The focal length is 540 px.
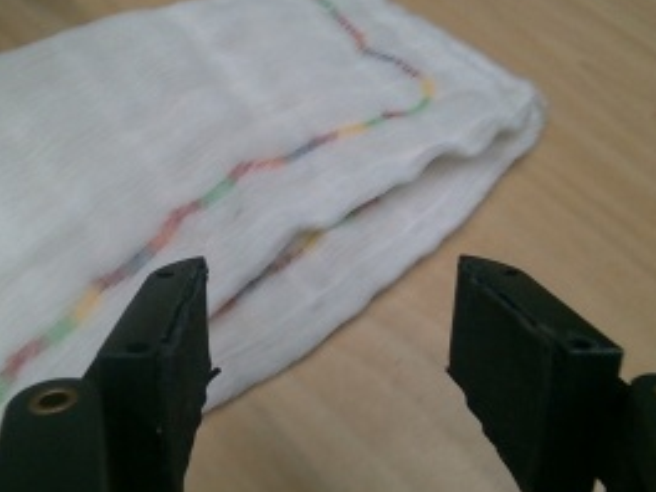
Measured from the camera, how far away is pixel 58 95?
0.559 ft

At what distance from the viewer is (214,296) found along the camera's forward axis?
155 millimetres

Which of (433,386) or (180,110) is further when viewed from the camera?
(180,110)

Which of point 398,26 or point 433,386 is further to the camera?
point 398,26

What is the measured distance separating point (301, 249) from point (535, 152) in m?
0.110

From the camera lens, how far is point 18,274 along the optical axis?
5.58 inches

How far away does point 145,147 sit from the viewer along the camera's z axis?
0.172 metres

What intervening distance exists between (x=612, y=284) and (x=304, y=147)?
11.7 centimetres

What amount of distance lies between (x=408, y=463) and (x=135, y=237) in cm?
10.1

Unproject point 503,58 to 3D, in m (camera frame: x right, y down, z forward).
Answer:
(0.078, -0.085, 0.252)

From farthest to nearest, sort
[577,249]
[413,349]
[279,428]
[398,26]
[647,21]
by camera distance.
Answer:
[647,21]
[398,26]
[577,249]
[413,349]
[279,428]

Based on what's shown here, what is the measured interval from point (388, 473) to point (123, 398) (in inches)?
3.92

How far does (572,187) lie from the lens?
21.5cm

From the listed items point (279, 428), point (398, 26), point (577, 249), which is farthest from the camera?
point (398, 26)

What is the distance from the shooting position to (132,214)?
16.0 cm

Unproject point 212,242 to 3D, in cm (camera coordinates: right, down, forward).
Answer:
(-3.5, -0.1, 16.2)

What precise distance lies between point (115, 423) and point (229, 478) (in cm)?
8.0

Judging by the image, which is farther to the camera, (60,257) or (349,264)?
(349,264)

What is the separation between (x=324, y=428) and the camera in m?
0.148

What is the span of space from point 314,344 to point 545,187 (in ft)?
0.372

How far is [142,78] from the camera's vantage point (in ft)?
0.604

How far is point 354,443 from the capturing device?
147 mm

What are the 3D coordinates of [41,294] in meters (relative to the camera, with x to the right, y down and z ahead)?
(-0.078, 0.013, 0.140)
